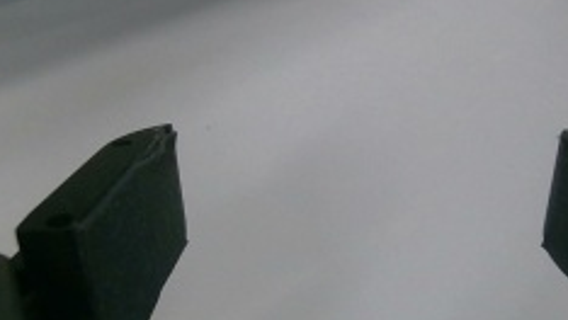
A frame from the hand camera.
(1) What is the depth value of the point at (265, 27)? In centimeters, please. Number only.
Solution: 23.9
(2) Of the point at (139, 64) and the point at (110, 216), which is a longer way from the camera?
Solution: point at (139, 64)
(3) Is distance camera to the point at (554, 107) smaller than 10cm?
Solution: No.
